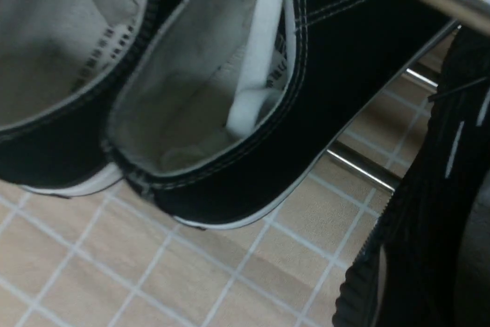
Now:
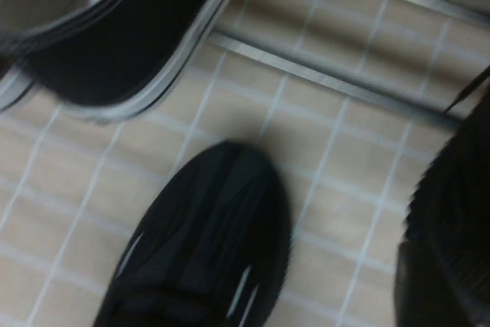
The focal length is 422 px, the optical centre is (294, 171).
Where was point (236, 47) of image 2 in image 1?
hidden
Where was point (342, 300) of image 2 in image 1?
out of view
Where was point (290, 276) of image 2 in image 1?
out of view
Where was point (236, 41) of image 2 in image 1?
hidden
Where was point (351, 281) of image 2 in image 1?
out of view
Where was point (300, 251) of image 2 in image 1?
out of view
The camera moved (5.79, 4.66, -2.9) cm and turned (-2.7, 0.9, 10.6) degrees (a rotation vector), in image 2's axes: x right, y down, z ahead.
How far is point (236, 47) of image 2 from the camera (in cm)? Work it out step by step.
Match in image 1: hidden, so can't triangulate
Estimated depth: about 32.1 cm
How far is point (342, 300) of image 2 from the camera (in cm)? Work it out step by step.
Match in image 1: out of view, so can't triangulate
Estimated depth: about 28.1 cm
